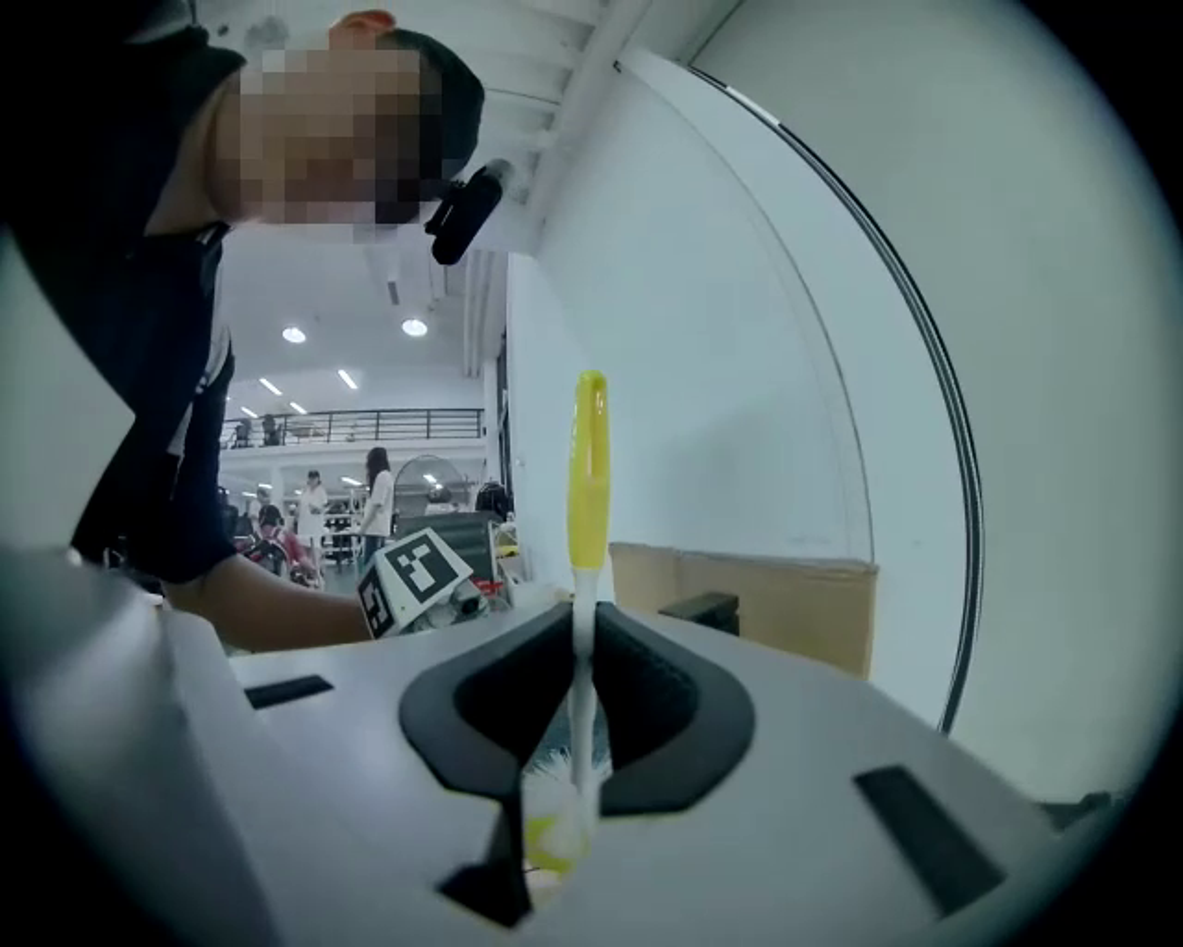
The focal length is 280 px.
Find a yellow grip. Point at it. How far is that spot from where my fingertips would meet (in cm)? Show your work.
Where the fingertips would meet: at (573, 601), depth ≈ 10.7 cm
Yellow grip: at (588, 430), depth ≈ 11.6 cm
Ahead = object depth - fingertip depth = 11.6 - 10.7 = 0.9 cm
Right of the fingertips ≈ 0.6 cm
Down from the fingertips ≈ -7.0 cm
Straight-line distance = √(ahead² + right² + down²) = √(0.9² + 0.6² + (-7.0)²) = 7.1 cm
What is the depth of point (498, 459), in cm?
505.6
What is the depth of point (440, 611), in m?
0.21
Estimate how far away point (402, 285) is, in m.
3.64
